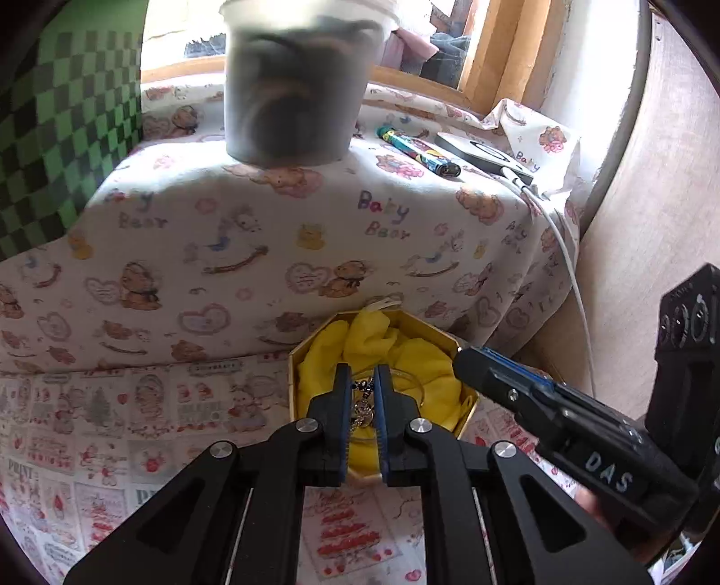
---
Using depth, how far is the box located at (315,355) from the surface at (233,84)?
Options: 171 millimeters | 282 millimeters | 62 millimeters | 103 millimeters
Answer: 171 millimeters
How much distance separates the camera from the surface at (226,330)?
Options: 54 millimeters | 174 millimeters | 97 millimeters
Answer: 174 millimeters
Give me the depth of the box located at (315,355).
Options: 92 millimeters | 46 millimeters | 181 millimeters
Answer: 181 millimeters
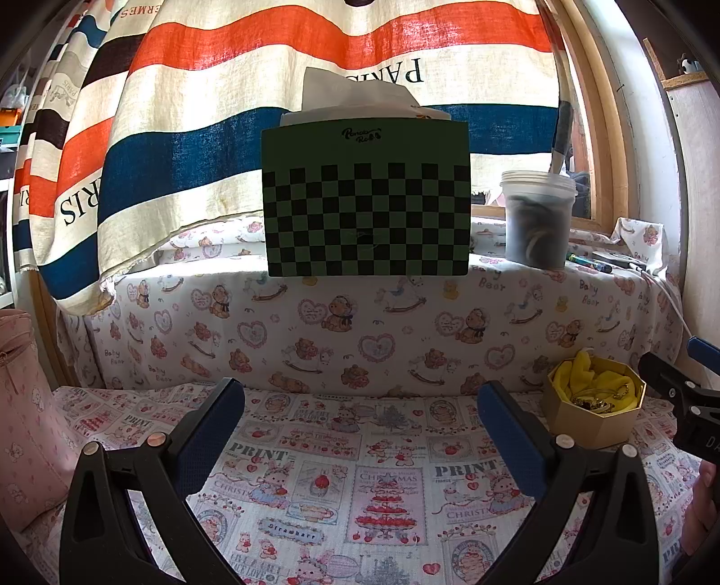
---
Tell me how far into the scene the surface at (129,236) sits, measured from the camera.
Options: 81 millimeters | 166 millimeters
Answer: 166 millimeters
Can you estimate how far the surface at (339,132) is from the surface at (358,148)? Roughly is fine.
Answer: 21 millimeters
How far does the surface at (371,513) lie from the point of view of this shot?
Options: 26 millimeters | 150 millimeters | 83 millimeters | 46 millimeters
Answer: 150 millimeters
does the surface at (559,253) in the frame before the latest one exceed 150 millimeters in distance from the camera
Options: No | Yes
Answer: Yes
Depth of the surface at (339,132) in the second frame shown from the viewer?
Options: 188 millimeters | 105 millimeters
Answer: 188 millimeters
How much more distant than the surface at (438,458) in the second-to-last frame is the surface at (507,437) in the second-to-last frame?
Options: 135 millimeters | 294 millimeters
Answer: 135 millimeters
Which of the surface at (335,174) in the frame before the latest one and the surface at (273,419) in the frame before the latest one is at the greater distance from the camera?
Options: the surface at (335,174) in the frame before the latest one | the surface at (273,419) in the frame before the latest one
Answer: the surface at (273,419) in the frame before the latest one
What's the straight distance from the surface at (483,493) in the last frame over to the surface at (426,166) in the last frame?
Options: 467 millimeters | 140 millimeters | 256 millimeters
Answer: 256 millimeters
